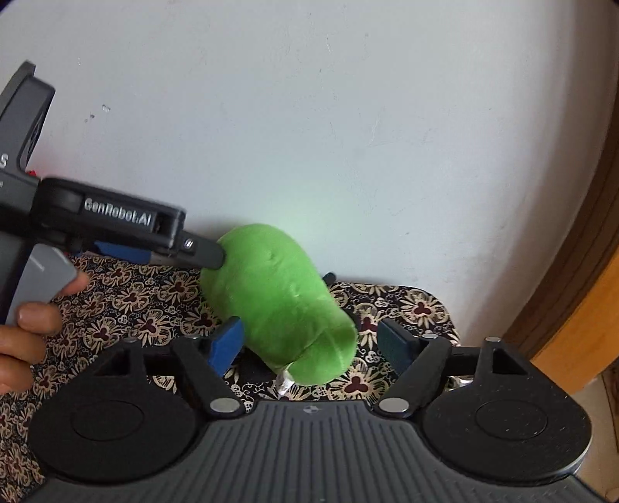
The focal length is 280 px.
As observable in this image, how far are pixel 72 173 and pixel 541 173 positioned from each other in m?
0.569

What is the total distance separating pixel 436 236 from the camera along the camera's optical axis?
0.928ft

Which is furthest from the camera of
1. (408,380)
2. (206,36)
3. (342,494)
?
(206,36)

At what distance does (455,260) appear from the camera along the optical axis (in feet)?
0.982

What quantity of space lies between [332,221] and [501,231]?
0.192m

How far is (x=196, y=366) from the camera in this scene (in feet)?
0.236

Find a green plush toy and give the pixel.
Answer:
(282, 298)

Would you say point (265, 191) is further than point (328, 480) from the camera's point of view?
Yes

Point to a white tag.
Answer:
[284, 381]

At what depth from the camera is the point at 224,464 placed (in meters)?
0.039

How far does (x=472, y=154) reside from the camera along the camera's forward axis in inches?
8.59

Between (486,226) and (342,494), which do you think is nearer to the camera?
(342,494)

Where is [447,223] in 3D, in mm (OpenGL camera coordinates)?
(146, 37, -270)

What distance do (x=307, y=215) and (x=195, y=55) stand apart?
0.193m

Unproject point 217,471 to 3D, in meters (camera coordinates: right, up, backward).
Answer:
(-0.015, -0.037, -0.037)

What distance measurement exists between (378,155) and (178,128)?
19.3 centimetres

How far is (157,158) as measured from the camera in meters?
0.261

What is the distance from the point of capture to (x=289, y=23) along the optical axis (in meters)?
0.169

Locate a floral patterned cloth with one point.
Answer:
(132, 302)

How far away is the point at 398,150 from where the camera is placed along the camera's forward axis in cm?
23.1
